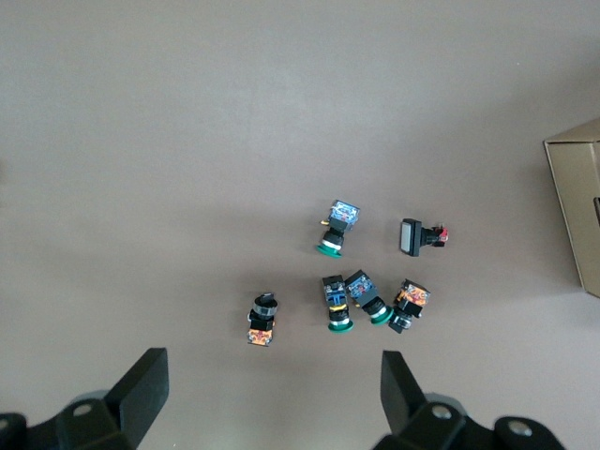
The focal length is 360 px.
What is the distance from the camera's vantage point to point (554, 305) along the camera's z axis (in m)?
0.563

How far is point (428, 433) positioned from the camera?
0.096 meters

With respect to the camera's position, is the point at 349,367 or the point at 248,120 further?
the point at 349,367

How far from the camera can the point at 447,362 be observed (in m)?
0.579

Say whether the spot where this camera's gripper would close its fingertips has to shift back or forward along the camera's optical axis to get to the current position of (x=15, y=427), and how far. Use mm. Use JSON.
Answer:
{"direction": "back", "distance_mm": 61}

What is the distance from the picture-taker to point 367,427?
23.61 inches

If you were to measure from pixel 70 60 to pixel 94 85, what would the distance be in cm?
4.4

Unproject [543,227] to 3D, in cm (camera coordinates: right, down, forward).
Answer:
(36.1, 0.1, 53.9)

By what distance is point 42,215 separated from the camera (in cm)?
52.9

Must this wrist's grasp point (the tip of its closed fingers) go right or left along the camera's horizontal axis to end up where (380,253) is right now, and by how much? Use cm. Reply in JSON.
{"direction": "right", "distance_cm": 12.7}

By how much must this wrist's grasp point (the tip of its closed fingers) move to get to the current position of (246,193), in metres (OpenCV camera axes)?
(-0.071, -0.107, 0.362)

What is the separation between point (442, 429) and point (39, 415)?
2.382 feet

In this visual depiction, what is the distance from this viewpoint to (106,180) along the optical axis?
52.1 cm

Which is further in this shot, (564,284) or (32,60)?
(564,284)

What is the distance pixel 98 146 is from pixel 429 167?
1.555 feet

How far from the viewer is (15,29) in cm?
48.3

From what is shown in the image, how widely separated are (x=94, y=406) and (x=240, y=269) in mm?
439

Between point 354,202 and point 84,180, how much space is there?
392 millimetres

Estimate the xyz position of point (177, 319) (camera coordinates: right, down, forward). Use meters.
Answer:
(-0.193, 0.144, 0.561)

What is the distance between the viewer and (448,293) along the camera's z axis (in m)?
0.558

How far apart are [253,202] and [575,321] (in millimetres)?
537

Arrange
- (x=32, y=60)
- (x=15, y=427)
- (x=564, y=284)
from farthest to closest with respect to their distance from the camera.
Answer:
(x=564, y=284)
(x=32, y=60)
(x=15, y=427)

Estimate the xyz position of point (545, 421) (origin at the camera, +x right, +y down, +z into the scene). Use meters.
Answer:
(0.406, 0.326, 0.601)

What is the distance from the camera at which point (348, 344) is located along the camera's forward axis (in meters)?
0.572

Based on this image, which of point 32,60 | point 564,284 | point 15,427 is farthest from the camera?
point 564,284

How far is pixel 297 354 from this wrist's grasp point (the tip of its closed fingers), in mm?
435

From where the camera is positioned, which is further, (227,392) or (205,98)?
(227,392)
